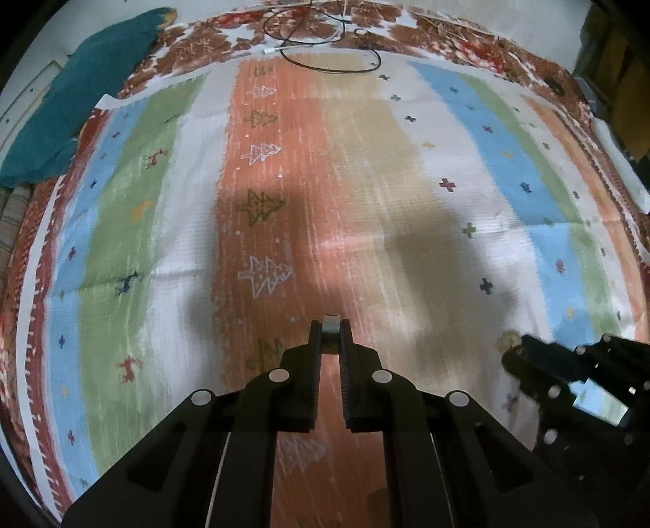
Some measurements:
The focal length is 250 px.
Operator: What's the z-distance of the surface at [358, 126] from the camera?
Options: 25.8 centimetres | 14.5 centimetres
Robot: 25.8 centimetres
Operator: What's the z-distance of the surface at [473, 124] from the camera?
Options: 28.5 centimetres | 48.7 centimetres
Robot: 28.5 centimetres
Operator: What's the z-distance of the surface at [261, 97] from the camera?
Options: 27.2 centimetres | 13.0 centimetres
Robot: 27.2 centimetres
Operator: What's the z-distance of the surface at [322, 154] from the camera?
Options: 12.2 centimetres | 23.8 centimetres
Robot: 23.8 centimetres
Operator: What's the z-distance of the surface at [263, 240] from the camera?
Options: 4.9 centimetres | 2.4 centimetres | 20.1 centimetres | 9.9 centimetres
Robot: 20.1 centimetres
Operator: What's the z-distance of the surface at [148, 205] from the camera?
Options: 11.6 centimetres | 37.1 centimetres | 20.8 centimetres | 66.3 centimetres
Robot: 20.8 centimetres
